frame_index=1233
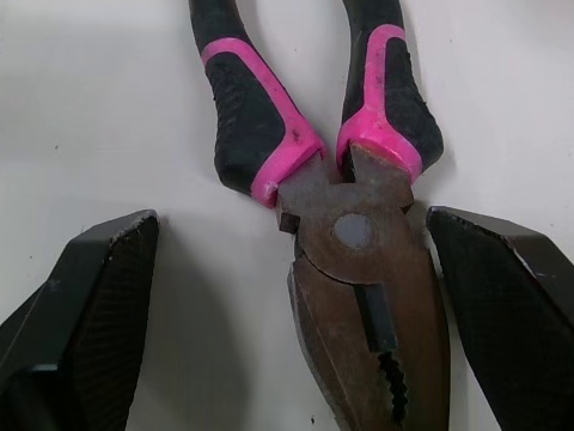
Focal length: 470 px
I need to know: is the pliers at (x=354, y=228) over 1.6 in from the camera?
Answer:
yes
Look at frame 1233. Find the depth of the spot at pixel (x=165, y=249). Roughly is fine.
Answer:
4 in
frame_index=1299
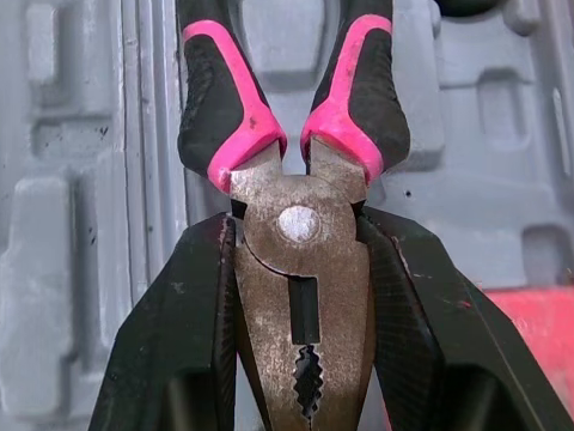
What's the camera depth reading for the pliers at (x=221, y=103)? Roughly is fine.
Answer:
4 in
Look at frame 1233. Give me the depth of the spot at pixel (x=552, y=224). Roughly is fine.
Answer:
4 in
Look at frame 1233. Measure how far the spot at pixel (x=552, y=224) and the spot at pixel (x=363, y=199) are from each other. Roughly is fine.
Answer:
2 in
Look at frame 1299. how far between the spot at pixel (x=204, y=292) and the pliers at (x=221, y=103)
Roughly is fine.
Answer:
2 in
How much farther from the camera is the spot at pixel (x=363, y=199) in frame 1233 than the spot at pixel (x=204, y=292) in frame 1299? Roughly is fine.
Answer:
1 in
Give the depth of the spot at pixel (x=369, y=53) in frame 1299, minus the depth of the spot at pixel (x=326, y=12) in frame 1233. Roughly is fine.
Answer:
-1 in
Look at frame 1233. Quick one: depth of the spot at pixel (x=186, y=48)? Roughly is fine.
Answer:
5 in
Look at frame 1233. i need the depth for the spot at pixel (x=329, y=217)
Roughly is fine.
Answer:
4 in
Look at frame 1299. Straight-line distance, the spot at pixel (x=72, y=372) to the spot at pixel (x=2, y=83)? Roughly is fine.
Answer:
3 in
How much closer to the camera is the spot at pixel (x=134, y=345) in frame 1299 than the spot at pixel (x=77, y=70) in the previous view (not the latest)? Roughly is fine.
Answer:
2 in
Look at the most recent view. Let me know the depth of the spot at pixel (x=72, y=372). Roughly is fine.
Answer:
5 in
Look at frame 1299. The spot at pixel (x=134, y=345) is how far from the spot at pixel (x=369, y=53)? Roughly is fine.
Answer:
3 in
